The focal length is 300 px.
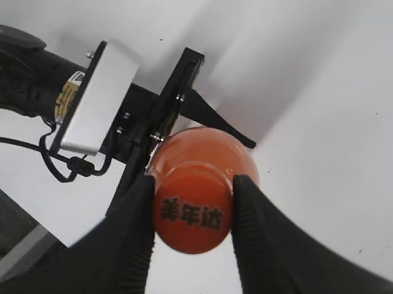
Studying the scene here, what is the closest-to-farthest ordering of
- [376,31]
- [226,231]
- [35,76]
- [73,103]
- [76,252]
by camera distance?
[76,252] < [226,231] < [73,103] < [35,76] < [376,31]

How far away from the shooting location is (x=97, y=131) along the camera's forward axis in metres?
0.18

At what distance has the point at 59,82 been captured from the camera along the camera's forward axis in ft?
0.80

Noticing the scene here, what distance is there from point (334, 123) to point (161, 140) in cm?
19.3

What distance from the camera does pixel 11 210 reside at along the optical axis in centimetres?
130.2

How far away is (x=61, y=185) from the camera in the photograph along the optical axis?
1.198 feet

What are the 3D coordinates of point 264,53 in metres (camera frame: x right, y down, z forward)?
(0.072, -0.088, 0.325)

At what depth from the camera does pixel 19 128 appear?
36.9 centimetres

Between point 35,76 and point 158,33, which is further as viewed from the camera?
point 158,33

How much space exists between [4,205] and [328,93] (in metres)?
1.41

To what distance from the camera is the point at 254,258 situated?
0.290 feet

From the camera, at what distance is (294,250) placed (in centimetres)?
7.1

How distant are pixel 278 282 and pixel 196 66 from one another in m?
0.22

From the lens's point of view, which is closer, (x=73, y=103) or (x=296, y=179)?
(x=73, y=103)

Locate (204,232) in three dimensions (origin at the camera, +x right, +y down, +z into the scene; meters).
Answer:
(0.002, 0.033, 0.103)

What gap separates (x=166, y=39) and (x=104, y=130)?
0.19 m

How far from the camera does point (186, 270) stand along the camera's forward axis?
1.149 ft
